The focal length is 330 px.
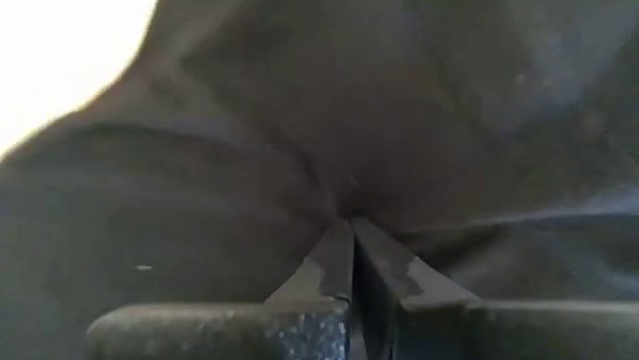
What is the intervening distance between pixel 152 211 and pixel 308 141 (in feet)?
0.20

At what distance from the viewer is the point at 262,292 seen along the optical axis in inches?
4.77

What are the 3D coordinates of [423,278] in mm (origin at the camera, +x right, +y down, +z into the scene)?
(21, 20, 65)

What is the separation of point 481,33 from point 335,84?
0.05 m

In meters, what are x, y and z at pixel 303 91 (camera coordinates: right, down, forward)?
(-0.006, -0.031, 0.114)

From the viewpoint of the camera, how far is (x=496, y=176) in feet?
0.41

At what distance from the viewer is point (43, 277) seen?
0.387 ft

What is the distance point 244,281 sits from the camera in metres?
0.12

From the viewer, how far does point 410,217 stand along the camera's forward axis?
0.408ft

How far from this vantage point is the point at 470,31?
0.11m

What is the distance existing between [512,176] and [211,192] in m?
0.11

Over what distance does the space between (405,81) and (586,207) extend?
8.6 cm

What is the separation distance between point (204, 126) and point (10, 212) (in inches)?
3.00

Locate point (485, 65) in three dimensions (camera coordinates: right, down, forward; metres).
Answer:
(0.058, -0.040, 0.114)

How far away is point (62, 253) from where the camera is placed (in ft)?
0.39

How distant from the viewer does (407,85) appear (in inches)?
4.58

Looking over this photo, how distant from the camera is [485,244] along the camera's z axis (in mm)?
128

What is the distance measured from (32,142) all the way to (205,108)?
0.206ft
